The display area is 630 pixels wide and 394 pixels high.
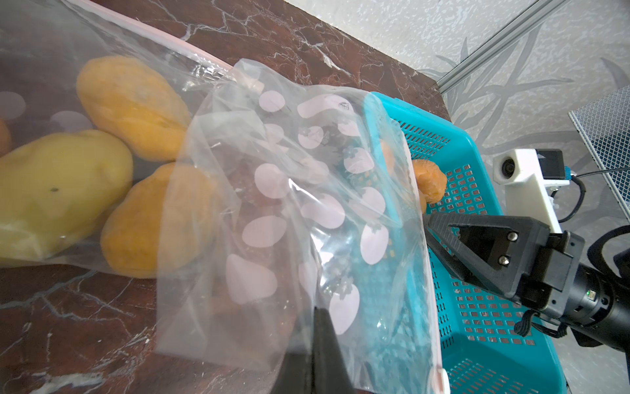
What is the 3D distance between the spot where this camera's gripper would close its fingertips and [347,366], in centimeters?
5.5

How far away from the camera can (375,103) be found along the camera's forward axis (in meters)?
0.247

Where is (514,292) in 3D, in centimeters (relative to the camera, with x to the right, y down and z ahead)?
(16.5, 7.4, 18.1)

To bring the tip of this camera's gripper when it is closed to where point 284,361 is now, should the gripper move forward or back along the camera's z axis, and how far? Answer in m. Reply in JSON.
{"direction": "back", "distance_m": 0.028}

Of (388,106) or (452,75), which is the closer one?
(388,106)

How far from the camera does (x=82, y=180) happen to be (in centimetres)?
13.1

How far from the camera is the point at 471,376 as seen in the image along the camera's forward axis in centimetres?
28.5

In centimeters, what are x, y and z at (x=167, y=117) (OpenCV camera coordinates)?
(-11.6, -5.8, 17.5)

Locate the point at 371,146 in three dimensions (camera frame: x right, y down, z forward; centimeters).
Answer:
(5.8, -4.6, 22.3)

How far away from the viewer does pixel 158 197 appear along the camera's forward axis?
0.507 ft

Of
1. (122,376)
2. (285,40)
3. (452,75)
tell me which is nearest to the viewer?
(122,376)

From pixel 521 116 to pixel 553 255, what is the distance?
57.4 cm

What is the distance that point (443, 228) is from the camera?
20.7cm

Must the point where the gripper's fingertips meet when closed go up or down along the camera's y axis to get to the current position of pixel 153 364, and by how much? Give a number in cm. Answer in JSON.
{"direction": "down", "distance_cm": 6.9}

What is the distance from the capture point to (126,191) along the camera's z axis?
0.156 metres

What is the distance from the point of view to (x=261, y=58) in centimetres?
32.4

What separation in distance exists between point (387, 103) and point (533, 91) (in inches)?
21.81

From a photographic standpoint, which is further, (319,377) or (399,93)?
(399,93)

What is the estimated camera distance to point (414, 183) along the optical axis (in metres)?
0.245

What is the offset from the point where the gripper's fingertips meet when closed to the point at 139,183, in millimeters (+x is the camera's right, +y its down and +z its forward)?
(-127, -59, 65)

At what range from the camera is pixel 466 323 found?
1.127 ft

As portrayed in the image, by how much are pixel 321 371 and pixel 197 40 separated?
34.5cm

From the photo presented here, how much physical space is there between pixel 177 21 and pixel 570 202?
80.7cm

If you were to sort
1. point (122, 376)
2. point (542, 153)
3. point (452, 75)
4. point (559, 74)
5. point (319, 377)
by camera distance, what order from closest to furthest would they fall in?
1. point (319, 377)
2. point (122, 376)
3. point (542, 153)
4. point (559, 74)
5. point (452, 75)

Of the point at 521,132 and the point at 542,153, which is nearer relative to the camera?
the point at 542,153

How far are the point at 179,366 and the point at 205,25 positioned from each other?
1.173 feet
